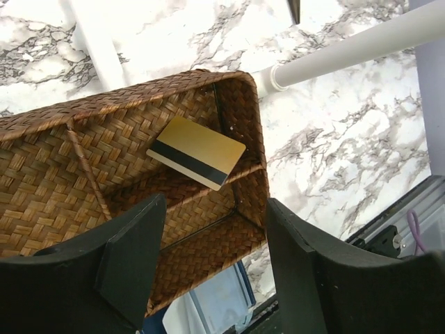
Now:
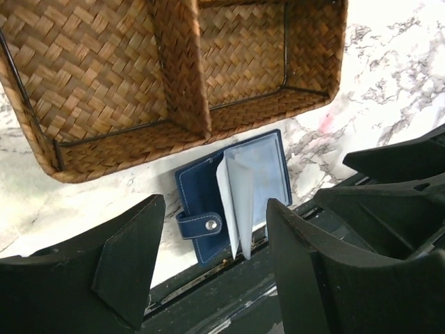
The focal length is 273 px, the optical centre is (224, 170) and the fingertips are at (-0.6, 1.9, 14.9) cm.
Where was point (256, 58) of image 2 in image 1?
[204, 197]
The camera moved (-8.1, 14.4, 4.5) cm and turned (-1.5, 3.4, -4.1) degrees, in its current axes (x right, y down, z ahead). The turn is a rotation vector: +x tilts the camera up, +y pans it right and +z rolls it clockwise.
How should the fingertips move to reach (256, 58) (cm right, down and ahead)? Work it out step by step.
In image 1: (204, 197)
Lens distortion: small
Corrected for the turn = (204, 197) rotated by (1.5, -3.4, 4.1) degrees = (186, 188)
Parallax in y = 188 - 58 = 130 px
Pixels from centre = 188 - 170 = 18 px
Depth = (focal length * move down - pixels from centre * move ahead) / parallax = (273 * 14.4 - 18 * 4.5) / 130 = (3931.2 - 81) / 130 = 3850.2 / 130 = 29.6 cm
Right of the camera = (x - centre x) * depth / focal length = (256 - 224) * 29.6 / 273 = 3.5 cm
Down from the camera = (y - centre y) * depth / focal length = (58 - 170) * 29.6 / 273 = -12.1 cm
Offset = (right, down, depth) - fingertips = (3.5, -12.1, 29.6) - (-0.6, 1.9, 14.9) = (4.1, -14.0, 14.7) cm
Is that point where the fingertips would close? no
